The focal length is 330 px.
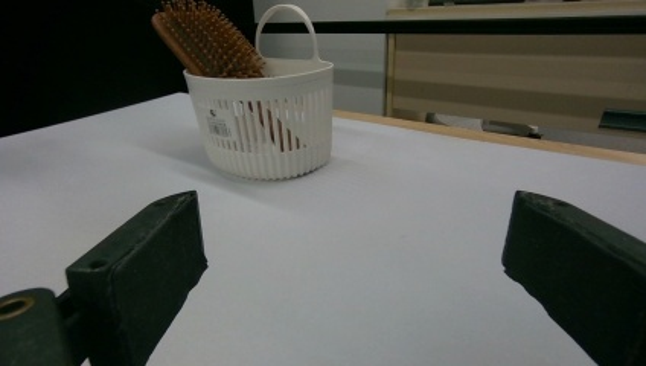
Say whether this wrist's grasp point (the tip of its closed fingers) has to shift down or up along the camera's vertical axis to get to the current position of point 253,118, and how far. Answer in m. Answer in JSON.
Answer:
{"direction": "up", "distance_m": 0.065}

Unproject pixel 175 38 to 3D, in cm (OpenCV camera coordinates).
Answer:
(-15.2, -14.9, 34.1)

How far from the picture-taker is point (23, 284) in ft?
0.721

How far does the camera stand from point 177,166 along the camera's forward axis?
37.7cm

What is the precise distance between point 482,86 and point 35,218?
4.612ft

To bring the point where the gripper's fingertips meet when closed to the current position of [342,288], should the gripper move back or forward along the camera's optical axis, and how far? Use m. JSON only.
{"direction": "forward", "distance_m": 0.093}

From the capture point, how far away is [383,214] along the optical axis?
27.5 cm

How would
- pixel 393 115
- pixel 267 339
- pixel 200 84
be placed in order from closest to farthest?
pixel 267 339 → pixel 200 84 → pixel 393 115

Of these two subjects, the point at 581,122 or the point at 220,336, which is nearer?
the point at 220,336

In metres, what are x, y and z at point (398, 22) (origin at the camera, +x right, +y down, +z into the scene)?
(0.250, -0.527, 1.085)

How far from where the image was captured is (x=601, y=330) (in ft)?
0.224

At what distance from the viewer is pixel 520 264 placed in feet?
0.290

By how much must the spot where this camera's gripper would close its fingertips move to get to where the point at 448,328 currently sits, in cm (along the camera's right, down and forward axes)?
(5.9, 7.2, 6.4)

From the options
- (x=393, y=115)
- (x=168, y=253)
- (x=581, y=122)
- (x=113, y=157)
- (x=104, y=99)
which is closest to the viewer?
(x=168, y=253)

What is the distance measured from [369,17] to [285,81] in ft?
4.283

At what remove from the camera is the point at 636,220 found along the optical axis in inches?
9.81

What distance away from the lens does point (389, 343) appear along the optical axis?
0.170 m

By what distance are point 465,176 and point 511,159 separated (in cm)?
7.0

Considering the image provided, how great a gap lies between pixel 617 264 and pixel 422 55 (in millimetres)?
1462

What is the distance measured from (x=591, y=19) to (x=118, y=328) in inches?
44.33

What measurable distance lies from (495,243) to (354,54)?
4.693ft

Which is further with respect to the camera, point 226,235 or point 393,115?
point 393,115

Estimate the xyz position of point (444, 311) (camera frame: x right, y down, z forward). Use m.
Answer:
(0.069, 0.073, 0.186)

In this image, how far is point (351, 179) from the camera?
332mm

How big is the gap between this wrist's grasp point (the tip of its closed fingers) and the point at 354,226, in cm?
15.4

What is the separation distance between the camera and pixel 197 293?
0.206 metres
